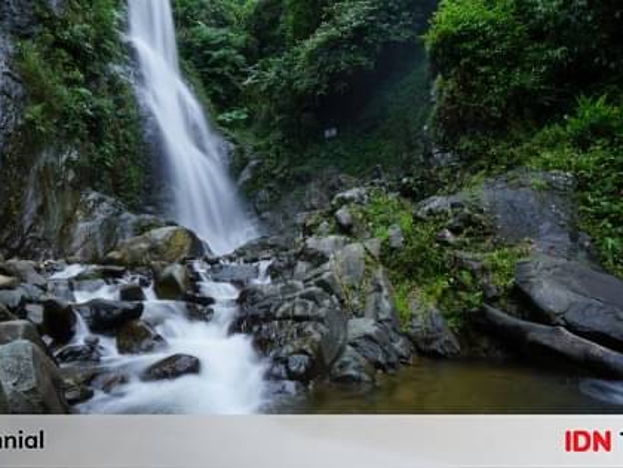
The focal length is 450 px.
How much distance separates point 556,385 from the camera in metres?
2.31

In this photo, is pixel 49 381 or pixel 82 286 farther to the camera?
pixel 82 286

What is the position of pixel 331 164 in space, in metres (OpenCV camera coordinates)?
(0.35, -1.29, 8.40)

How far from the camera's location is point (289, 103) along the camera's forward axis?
888 centimetres

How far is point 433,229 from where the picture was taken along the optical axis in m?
3.96

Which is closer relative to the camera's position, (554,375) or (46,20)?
(554,375)

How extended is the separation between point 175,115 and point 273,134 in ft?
6.63

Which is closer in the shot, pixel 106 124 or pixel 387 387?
pixel 387 387

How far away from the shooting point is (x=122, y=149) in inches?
275

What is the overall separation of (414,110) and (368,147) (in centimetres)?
98

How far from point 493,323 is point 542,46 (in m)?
3.00

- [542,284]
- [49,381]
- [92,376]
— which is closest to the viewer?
[49,381]

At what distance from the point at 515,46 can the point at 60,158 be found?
5433 millimetres

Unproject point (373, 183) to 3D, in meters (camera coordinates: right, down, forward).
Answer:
(0.83, -0.70, 6.34)

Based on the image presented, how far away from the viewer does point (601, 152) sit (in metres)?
3.70

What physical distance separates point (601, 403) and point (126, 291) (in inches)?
129

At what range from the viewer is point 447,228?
3913 mm

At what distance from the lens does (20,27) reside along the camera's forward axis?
5.71 metres

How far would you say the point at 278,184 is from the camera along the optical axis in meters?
8.71

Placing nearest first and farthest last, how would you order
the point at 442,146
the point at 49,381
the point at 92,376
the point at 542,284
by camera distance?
the point at 49,381, the point at 92,376, the point at 542,284, the point at 442,146

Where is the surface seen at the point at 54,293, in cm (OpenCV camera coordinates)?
(-211, 49, 348)

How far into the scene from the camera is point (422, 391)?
2.39 m

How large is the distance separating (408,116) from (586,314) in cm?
535
